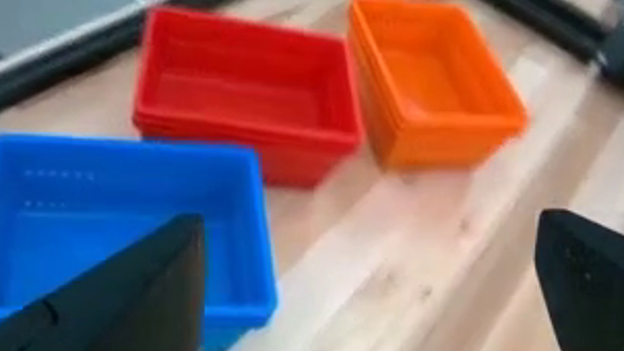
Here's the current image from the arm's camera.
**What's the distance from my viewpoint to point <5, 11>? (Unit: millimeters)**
1973 millimeters.

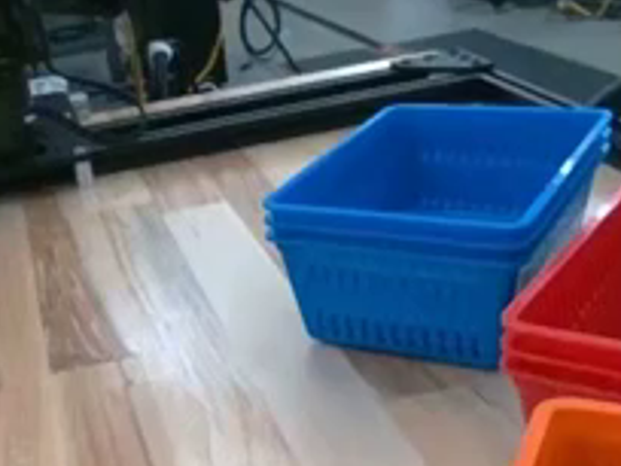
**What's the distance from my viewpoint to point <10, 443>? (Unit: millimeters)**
468 millimeters.

